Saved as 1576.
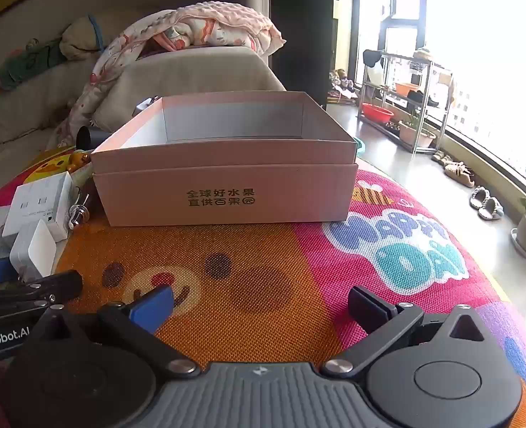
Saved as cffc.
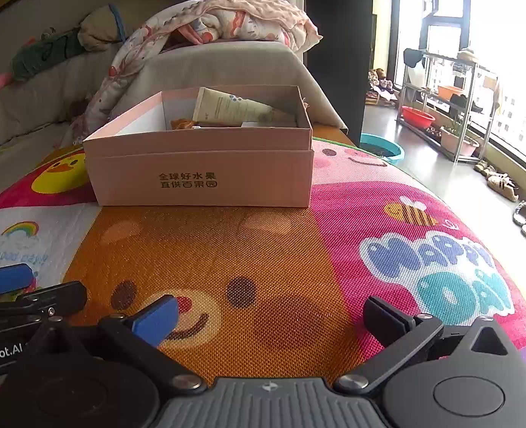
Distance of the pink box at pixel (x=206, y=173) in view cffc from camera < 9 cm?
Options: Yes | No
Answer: No
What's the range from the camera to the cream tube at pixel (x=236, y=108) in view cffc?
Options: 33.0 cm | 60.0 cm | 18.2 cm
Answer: 33.0 cm
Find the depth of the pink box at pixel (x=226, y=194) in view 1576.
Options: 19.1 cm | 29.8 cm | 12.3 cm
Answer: 19.1 cm
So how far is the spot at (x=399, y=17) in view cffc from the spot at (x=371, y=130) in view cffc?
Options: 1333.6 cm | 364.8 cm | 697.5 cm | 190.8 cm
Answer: 190.8 cm
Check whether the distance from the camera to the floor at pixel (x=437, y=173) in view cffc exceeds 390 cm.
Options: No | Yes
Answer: No
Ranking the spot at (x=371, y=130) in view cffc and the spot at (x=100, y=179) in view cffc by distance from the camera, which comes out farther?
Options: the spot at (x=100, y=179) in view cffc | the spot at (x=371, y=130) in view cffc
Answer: the spot at (x=371, y=130) in view cffc
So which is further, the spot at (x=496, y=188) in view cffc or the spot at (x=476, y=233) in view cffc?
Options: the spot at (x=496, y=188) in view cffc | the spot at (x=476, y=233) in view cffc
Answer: the spot at (x=496, y=188) in view cffc
